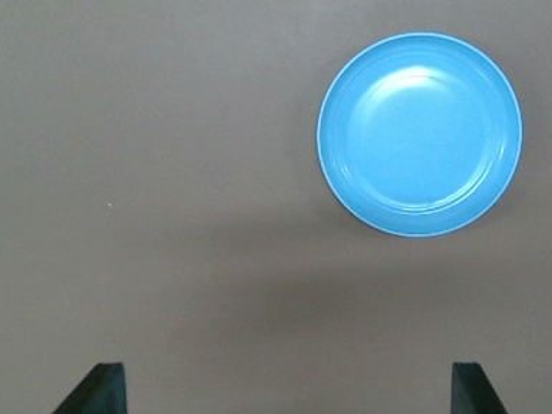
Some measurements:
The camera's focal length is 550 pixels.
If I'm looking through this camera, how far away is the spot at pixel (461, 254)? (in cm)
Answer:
56.2 centimeters.
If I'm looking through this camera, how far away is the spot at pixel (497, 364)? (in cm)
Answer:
58.2 centimeters.
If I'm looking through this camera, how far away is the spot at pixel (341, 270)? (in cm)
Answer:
57.9 centimeters.
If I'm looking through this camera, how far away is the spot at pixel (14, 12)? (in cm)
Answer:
56.1 centimeters.
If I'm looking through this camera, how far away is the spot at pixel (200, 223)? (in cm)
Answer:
58.5 centimeters.
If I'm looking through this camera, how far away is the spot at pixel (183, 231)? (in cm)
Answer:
58.9 centimeters.
